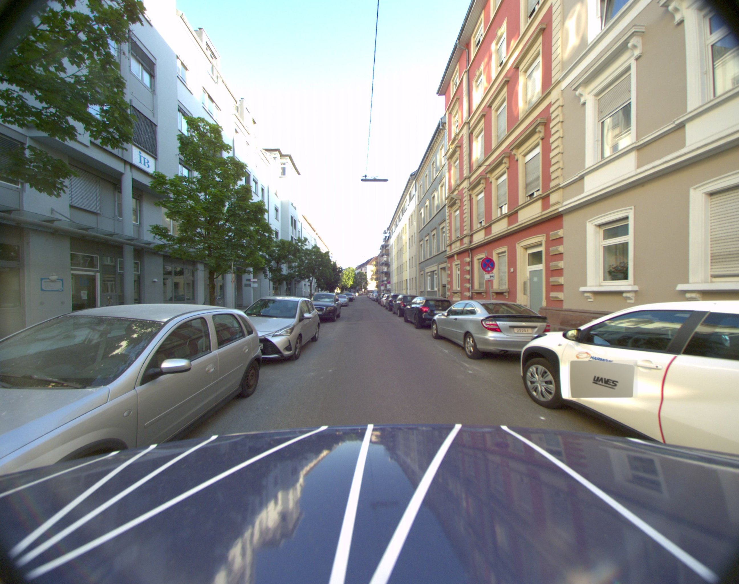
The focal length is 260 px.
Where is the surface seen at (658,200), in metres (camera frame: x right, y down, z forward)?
(6.58, -2.16, 5.95)

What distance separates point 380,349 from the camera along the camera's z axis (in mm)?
7705

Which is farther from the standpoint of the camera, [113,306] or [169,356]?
[113,306]

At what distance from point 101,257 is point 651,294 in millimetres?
17521

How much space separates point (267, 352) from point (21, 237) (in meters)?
8.86

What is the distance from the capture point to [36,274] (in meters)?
7.89

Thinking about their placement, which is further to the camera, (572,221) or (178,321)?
(572,221)

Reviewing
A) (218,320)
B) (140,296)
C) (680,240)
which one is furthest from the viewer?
(140,296)

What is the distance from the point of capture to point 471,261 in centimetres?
1590

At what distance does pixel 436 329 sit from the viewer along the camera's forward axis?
849 cm

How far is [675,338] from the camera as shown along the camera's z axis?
217 centimetres

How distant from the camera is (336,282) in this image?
149 feet

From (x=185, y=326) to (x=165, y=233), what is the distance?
850 centimetres

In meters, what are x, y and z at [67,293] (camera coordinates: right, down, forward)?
(-10.17, -0.04, 8.69)

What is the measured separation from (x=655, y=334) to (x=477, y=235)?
1376 centimetres

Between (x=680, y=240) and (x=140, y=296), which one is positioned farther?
(x=140, y=296)

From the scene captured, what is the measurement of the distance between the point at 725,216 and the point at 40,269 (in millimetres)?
17267

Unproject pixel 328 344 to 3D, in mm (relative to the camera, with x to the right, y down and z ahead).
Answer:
(-1444, 1686, 8922)

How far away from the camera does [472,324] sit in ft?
20.2

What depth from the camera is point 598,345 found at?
9.10 feet

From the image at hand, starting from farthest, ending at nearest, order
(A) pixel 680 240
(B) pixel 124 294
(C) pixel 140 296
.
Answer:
(B) pixel 124 294, (C) pixel 140 296, (A) pixel 680 240

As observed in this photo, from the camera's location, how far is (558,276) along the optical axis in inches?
353

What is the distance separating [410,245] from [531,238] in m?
24.9
